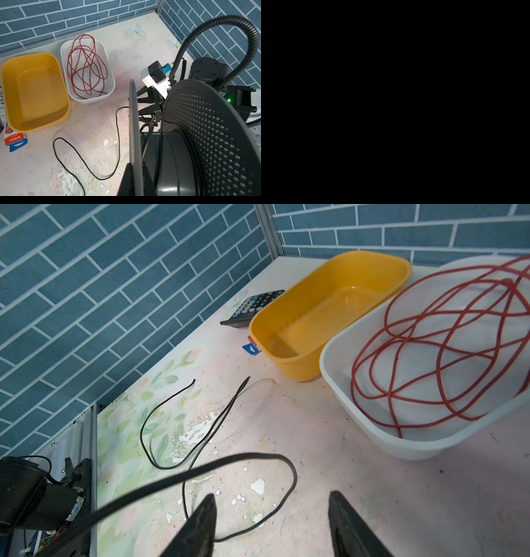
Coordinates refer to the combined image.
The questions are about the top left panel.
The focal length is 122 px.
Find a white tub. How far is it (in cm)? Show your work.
Pixel: (111, 83)
Edge pixels: (77, 38), (96, 101)
Span in the image = √((96 − 77)² + (101 − 38)²) = 66 px
True span ≈ 25.9 cm
Distance from the camera = focal length × true span ÷ span in the image = 122 × 25.9 ÷ 66 = 47.9 cm
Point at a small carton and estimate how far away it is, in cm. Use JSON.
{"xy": [16, 140], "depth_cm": 37.1}
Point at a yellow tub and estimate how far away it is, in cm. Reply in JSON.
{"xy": [3, 83], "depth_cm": 37.1}
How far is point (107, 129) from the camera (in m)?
0.462
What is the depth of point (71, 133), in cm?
42.7
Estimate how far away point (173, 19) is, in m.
0.771
